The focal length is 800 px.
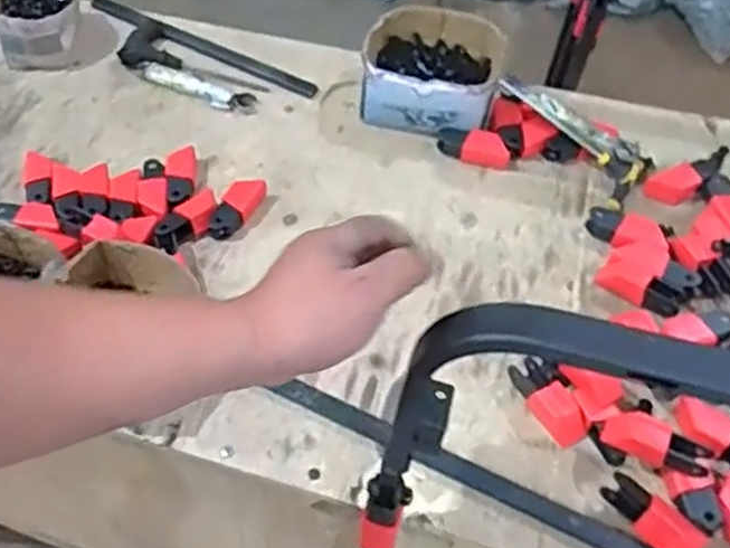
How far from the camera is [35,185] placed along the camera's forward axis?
89.0cm

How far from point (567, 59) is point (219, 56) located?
0.467 metres

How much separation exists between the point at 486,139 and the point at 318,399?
1.312ft

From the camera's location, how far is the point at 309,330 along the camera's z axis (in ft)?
1.431

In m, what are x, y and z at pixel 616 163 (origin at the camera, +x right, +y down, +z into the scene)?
(0.289, -0.129, 0.987)

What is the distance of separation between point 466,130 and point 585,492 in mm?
444

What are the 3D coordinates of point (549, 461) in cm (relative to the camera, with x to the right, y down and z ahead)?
(16.6, 17.2, 77.0)

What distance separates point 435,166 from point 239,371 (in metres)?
0.596

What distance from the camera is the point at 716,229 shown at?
36.26 inches

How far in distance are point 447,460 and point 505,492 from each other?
56 millimetres

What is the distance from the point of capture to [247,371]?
1.429 feet

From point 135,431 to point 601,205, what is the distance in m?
0.584

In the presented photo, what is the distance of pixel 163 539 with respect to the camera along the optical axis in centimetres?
108.3

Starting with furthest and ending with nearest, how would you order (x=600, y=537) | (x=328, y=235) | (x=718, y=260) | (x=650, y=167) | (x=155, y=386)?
(x=650, y=167) > (x=718, y=260) > (x=600, y=537) > (x=328, y=235) > (x=155, y=386)

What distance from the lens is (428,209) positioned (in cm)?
93.3

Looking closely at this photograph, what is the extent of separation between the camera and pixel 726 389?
457 mm

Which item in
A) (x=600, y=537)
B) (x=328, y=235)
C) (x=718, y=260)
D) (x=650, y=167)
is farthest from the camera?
(x=650, y=167)

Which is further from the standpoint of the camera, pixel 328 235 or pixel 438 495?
pixel 438 495

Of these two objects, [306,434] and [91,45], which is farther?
[91,45]

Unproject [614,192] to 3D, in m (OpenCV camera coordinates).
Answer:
(0.284, -0.094, 0.980)

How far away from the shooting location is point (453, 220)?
93.2 cm

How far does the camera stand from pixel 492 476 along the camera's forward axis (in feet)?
2.454

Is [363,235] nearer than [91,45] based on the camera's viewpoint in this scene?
Yes
